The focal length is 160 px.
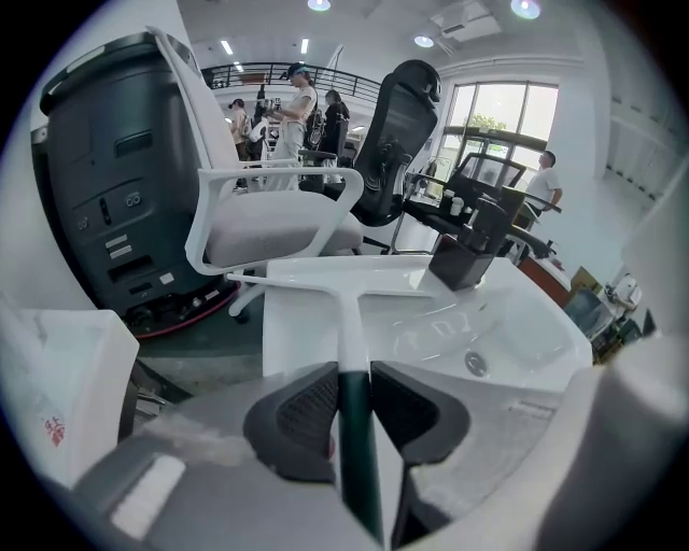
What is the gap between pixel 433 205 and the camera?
1.023 metres

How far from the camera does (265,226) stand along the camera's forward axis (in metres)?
0.346

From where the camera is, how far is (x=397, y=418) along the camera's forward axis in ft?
0.239

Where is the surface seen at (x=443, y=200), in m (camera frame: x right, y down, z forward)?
(0.677, -0.555, 0.985)

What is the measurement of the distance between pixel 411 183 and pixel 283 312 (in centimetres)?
112.3

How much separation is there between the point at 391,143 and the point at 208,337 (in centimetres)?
113.3

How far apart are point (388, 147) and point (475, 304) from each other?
0.751m

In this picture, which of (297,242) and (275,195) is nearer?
(297,242)

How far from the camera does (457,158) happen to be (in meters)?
3.204

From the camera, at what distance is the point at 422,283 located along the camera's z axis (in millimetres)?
228

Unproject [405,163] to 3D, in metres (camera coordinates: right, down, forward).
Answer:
(0.284, -0.568, 0.669)

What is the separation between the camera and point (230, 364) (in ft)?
1.526

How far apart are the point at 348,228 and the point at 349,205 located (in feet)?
0.385

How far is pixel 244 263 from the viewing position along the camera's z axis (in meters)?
0.352

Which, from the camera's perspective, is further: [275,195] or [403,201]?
[403,201]

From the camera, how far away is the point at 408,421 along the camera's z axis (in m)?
0.065

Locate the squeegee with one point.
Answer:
(349,324)

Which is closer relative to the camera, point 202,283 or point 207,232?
point 207,232
